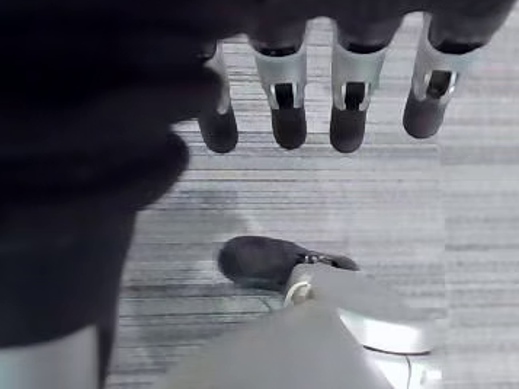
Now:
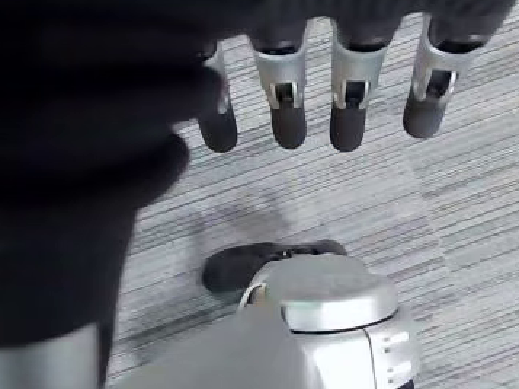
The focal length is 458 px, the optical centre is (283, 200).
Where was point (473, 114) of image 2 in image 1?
[511, 188]
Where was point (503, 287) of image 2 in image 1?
[492, 357]
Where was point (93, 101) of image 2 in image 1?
on the gripper
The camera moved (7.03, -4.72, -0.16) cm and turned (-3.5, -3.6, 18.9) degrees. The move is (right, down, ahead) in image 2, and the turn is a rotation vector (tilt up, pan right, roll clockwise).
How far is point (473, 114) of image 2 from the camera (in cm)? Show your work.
Match in image 1: (511, 188)
Lens distortion: small
With the camera's turn undone = (511, 188) rotated by (3.5, 3.6, -18.9) degrees = (528, 78)
Shift in x = 528 - 473 = 55 px
Pixels from centre = 528 - 283 = 245 px
Depth = (focal length · move right - pixels from centre · move ahead) / shift = (458 · 7.03 - 245 · (-0.16)) / 55 = (3219.74 - (-39.2)) / 55 = 3258.94 / 55 = 59.3 cm
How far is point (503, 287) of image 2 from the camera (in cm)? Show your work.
Match in image 1: (492, 357)
Lens distortion: small
With the camera's turn undone = (492, 357) rotated by (3.5, 3.6, -18.9) degrees = (560, 250)
Shift in x = 560 - 503 = 57 px
Pixels from centre = 560 - 283 = 277 px
Depth = (focal length · move right - pixels from centre · move ahead) / shift = (458 · 7.03 - 277 · (-0.16)) / 57 = (3219.74 - (-44.32)) / 57 = 3264.06 / 57 = 57.3 cm
